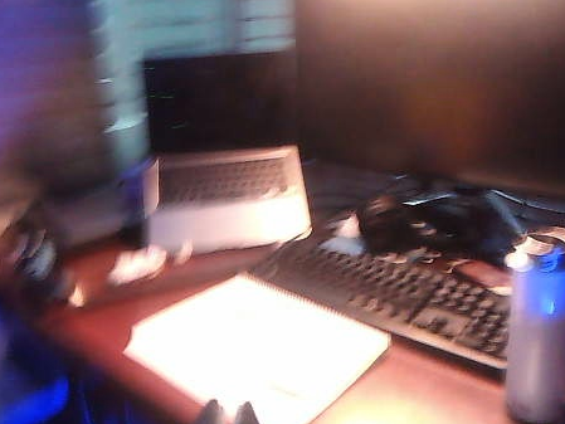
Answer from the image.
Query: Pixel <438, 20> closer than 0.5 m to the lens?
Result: No.
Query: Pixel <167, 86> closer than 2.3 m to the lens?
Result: Yes.
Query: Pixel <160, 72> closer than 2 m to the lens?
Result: Yes.
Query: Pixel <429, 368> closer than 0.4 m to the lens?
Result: No.
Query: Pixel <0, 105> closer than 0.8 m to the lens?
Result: No.
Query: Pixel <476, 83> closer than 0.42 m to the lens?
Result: No.
